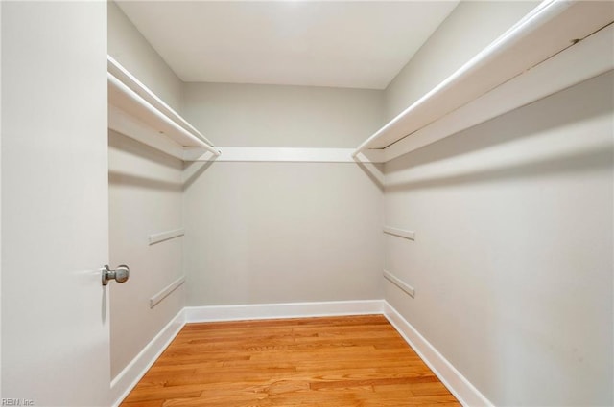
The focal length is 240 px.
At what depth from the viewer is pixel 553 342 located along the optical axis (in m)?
0.89

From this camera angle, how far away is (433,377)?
58.6 inches

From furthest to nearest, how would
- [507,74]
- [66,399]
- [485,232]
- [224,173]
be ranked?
1. [224,173]
2. [485,232]
3. [507,74]
4. [66,399]

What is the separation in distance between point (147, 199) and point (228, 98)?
1.23 metres

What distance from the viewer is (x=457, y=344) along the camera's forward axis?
136cm

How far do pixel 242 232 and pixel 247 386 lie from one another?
122cm

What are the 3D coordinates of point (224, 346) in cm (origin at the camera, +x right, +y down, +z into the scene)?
(-63, 111, 183)

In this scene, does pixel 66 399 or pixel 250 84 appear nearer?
pixel 66 399

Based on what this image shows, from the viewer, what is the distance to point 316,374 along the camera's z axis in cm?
151

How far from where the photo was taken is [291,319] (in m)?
2.25

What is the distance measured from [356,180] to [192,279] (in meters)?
1.84

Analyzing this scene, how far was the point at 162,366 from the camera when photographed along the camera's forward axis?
1612 millimetres

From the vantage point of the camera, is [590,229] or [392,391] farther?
[392,391]

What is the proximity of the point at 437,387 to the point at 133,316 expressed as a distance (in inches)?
74.3

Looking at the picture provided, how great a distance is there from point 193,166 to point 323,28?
5.17 ft

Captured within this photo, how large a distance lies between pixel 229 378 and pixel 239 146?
1.83 meters

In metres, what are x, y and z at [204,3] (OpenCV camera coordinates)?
(-0.59, -1.16, 1.37)

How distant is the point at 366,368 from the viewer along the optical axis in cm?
157

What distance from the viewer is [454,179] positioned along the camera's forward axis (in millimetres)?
1392

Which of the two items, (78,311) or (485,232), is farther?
(485,232)

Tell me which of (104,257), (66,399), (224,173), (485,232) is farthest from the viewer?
(224,173)

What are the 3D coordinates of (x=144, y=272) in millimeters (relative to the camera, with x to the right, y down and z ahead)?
(-1078, 458, 1570)

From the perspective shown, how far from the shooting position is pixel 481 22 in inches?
48.2
